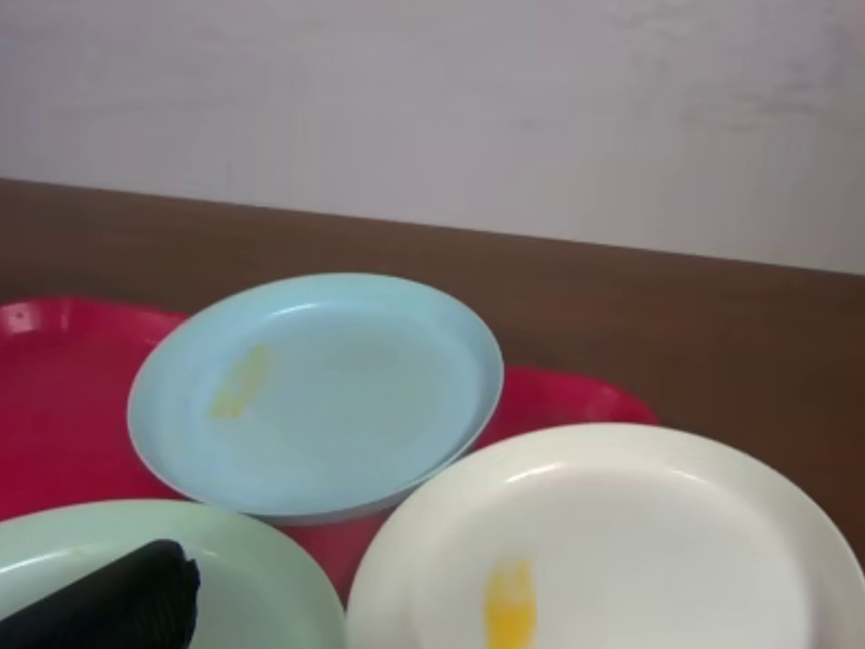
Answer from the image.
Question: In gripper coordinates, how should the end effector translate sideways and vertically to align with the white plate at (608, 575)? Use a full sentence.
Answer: To line the gripper up with the white plate at (608, 575) in its own frame, it should move 1.2 inches right and 5.6 inches down.

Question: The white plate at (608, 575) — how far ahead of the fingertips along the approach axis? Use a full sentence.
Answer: The axial distance from the jaws to the white plate at (608, 575) is 5.7 inches.

